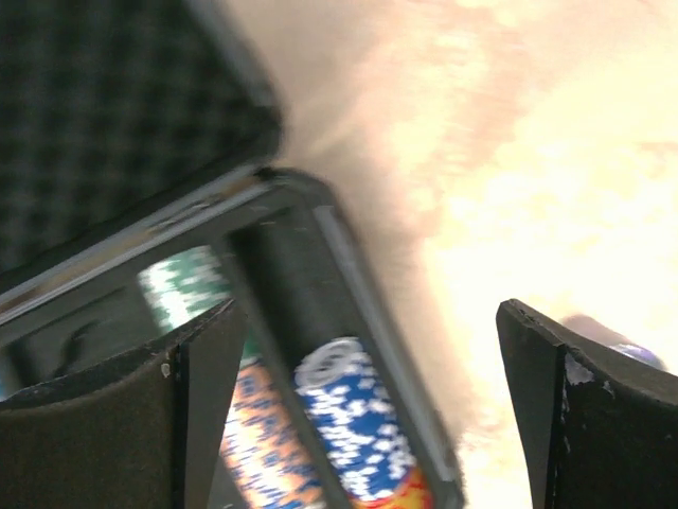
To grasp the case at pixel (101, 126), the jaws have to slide left.
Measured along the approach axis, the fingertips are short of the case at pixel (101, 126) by 11.2 centimeters.
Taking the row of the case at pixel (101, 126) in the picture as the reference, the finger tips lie below it.
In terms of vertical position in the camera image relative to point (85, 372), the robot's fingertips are further up.
